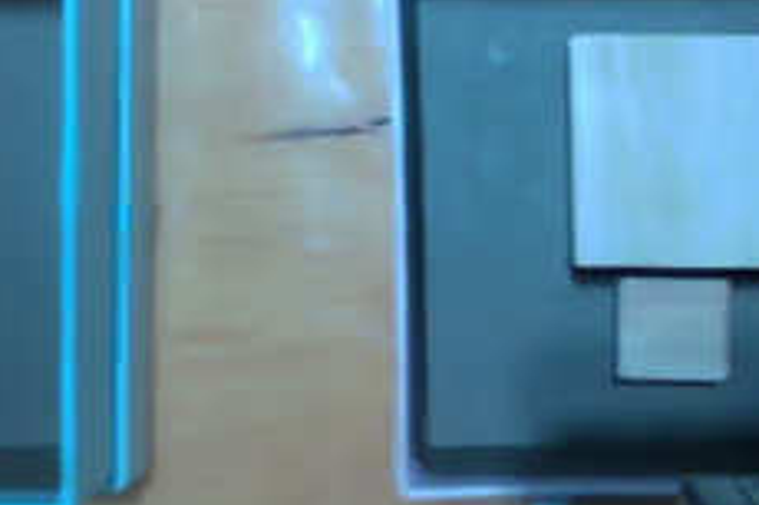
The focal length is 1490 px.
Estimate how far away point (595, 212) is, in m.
0.385
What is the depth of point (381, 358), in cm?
45.2
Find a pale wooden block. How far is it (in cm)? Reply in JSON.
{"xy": [684, 100], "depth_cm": 38.2}
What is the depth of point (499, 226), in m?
0.445
